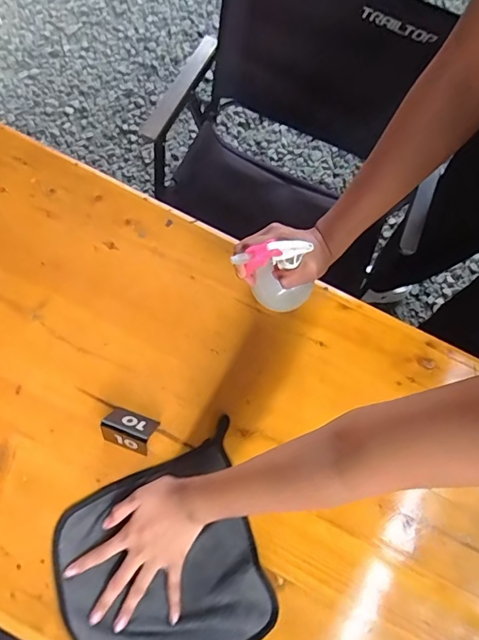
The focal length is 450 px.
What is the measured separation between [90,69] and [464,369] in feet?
4.655

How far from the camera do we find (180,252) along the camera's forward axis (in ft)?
2.104

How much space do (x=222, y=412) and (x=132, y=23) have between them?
1.453 metres

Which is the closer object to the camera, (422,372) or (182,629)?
(182,629)

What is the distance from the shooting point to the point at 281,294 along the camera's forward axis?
1.912 feet

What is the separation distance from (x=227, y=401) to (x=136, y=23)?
4.726 feet

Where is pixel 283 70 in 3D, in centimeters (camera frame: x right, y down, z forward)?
(8.7, -48.9, 88.3)

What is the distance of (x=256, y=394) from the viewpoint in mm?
598

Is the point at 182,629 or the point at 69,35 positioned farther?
the point at 69,35

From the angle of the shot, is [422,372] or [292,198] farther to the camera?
[292,198]

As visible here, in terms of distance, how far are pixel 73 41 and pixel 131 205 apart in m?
1.164

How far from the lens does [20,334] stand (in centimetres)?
59.8

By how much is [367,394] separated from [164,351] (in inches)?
10.94

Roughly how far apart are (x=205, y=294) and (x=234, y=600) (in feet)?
1.250

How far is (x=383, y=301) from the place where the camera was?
50.95 inches

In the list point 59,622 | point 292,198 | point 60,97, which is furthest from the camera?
point 60,97

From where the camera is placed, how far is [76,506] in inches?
21.67

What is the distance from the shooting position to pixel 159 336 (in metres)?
0.611

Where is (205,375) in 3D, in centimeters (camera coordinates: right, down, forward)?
(-4.5, 7.4, 60.0)

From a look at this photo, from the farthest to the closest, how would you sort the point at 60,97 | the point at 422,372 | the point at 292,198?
the point at 60,97 > the point at 292,198 > the point at 422,372

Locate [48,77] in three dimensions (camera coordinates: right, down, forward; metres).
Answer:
(-0.606, -0.765, 1.424)

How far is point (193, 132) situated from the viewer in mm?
1406

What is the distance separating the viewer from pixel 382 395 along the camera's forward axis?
0.603 meters
